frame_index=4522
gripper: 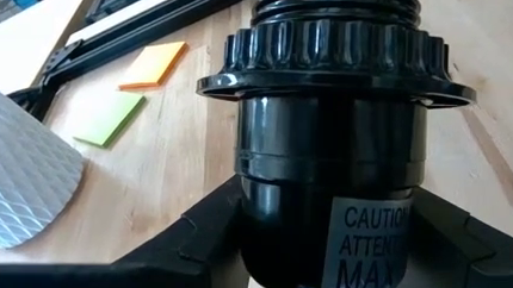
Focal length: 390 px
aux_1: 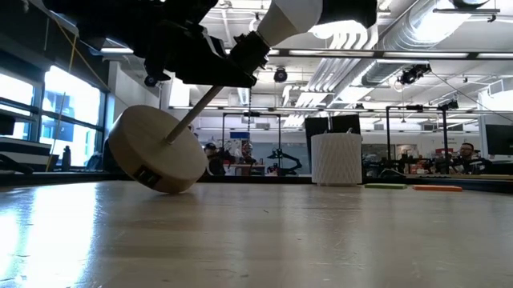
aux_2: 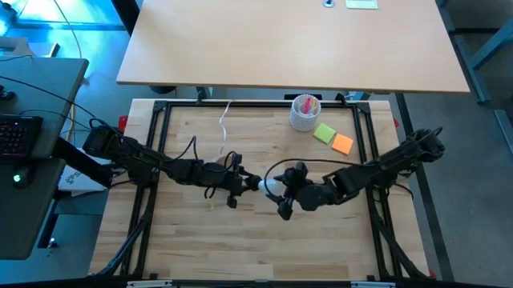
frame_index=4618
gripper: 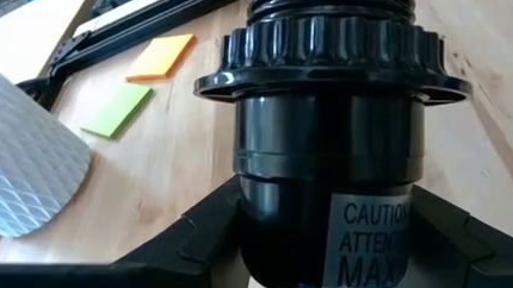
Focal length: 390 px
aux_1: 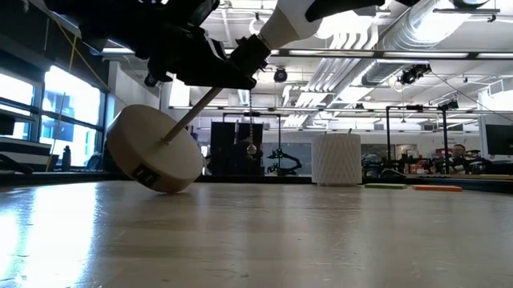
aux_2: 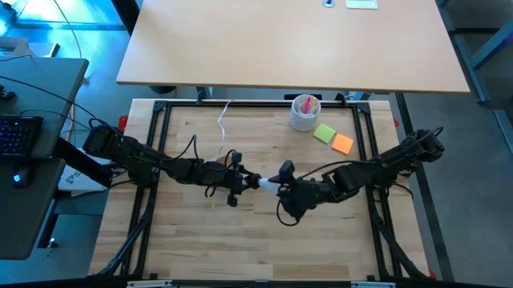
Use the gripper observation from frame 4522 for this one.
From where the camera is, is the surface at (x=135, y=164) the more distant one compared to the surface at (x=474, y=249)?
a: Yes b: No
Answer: a
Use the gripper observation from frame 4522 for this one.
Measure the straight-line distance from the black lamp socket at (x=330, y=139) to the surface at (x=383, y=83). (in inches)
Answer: 0.6 inches
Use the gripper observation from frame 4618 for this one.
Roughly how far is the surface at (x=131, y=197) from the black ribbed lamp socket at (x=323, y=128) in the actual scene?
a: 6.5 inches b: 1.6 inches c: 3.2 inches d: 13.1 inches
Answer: d
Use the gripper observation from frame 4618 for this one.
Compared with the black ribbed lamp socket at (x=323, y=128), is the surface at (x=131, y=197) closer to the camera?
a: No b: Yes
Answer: a
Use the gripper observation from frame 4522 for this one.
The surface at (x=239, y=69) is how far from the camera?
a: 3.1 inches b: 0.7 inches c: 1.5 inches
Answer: a
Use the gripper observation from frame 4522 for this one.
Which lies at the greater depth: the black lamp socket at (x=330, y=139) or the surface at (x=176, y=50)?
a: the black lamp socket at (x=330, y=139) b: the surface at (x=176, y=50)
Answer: b
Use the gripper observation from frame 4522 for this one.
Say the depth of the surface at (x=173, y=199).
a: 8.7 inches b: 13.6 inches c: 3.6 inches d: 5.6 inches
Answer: b
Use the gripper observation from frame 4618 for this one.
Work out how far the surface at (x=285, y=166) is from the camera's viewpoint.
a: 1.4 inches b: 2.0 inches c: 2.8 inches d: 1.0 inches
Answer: c
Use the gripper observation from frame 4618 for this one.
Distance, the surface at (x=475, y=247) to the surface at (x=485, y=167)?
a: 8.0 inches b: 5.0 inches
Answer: a
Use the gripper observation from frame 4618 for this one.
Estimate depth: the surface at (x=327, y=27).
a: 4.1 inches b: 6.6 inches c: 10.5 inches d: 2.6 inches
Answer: d
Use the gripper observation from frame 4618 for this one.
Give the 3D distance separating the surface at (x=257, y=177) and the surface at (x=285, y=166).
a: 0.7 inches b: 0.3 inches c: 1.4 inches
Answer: b
